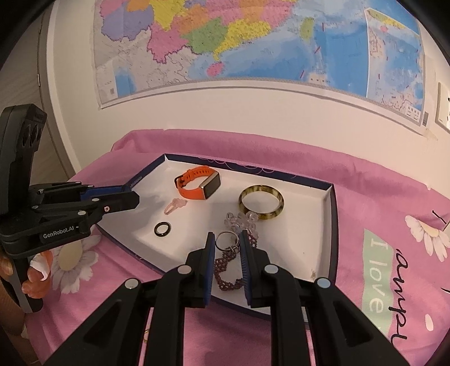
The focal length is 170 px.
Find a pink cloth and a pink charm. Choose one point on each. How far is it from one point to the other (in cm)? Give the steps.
Pink cloth: pixel (242, 333), depth ≈ 11.4 cm
Pink charm: pixel (177, 202), depth ≈ 23.6 cm
Gap in the image plane ≈ 13.7 cm
Depth gap = 23.6 - 11.4 = 12.2 cm
Straight-line distance = √(gap in the image plane² + depth gap²) = √(13.7² + 12.2²) = 18.3 cm
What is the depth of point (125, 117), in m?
0.446
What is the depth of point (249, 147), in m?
0.318
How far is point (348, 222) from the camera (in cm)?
18.8
